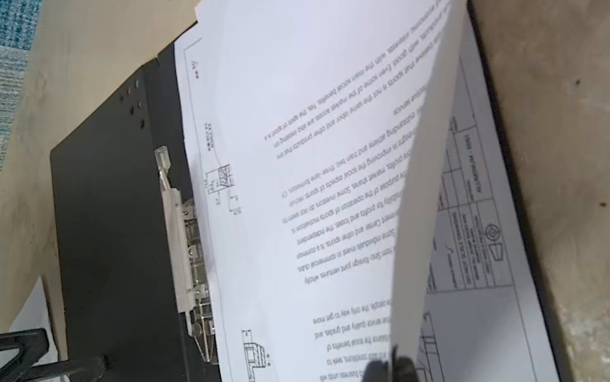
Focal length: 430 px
The vector from the drawing sheet near <485, 298> to point <355, 185> has a length of 7.4cm.
The camera depth at point <122, 316> is 40.4cm.
The range from the camera to the drawing sheet near <485, 298> is 16.1cm.
Point <506, 20> appears at a camera distance of 14.5cm.
Of point <355, 185> and point <5, 18>, the more remote from the camera is point <5, 18>.
The estimated depth of point <3, 173> from the camera is 66.9cm.
From the look of it, point <506, 185> is 15.1cm from the camera.
The segment joining point <3, 173> and point <506, 20> has a length of 70.5cm.
